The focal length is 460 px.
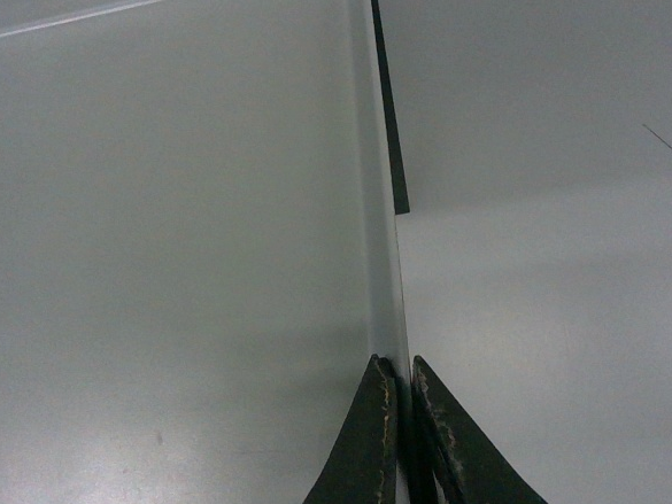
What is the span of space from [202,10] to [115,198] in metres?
0.075

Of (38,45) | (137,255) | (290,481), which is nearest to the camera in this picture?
(290,481)

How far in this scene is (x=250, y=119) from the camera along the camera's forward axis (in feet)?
0.467

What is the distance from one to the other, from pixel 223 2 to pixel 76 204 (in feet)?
0.282

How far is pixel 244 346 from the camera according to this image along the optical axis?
0.374 feet

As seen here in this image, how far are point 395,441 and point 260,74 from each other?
11.9cm

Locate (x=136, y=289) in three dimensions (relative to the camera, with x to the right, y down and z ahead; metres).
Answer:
(-0.054, 0.010, 0.126)

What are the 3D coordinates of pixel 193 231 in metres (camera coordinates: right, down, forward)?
(-0.040, -0.006, 0.131)

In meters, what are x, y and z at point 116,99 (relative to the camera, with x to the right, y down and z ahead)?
(-0.073, -0.051, 0.158)

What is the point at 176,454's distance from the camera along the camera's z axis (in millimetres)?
106

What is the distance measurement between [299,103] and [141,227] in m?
0.059

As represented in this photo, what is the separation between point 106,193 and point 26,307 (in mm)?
39

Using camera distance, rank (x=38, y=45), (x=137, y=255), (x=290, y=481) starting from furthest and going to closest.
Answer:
(x=38, y=45), (x=137, y=255), (x=290, y=481)

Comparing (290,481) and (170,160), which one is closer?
(290,481)

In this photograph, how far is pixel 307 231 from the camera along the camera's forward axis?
0.406ft

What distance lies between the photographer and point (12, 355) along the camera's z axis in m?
0.126

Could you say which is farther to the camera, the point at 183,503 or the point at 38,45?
the point at 38,45

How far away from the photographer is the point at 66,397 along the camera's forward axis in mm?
117

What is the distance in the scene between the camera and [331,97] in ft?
0.459

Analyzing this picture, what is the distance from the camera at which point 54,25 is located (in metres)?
0.179

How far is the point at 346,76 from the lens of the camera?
14.3 cm

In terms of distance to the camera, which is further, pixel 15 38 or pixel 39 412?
pixel 15 38

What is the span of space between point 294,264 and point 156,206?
1.87 inches
